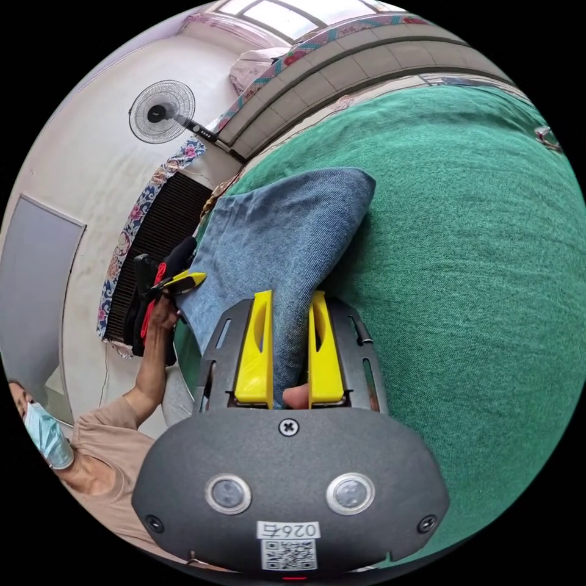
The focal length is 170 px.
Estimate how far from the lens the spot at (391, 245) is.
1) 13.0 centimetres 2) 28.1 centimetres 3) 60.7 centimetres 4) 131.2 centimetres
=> 1
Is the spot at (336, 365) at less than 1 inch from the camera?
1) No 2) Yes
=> 1
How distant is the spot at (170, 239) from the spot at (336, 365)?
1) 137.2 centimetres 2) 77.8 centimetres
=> 1
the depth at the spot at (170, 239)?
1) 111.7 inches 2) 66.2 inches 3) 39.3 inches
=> 3
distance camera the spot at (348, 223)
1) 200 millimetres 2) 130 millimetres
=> 2
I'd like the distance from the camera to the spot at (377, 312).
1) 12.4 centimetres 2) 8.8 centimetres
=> 1
